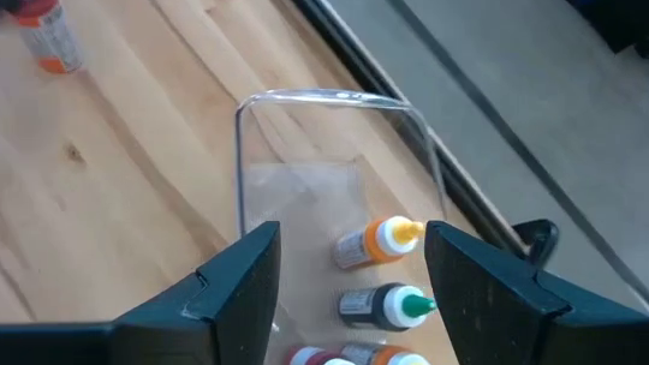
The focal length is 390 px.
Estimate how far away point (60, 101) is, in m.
0.332
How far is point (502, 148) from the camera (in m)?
1.668
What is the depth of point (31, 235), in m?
0.293
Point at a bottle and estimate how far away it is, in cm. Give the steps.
Position in the image: (373, 245)
Endpoints: (374, 223), (384, 262)
Apparent size = √((384 - 374)² + (262 - 223)²) = 40 px
Physical size ≈ 3.1 cm
Depth = focal length × physical size / apparent size = 390 × 3.1 / 40 = 30.2 cm
